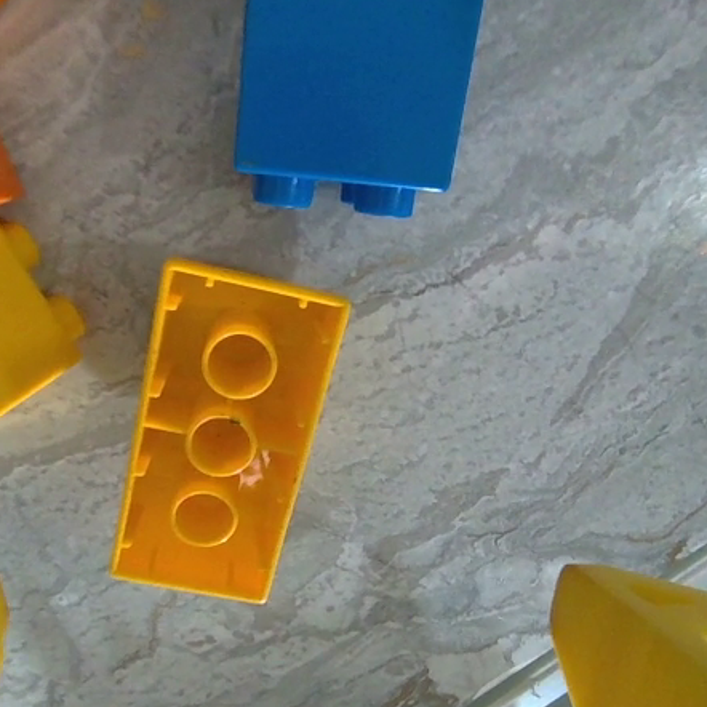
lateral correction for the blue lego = Right.
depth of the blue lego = 3.3 inches.
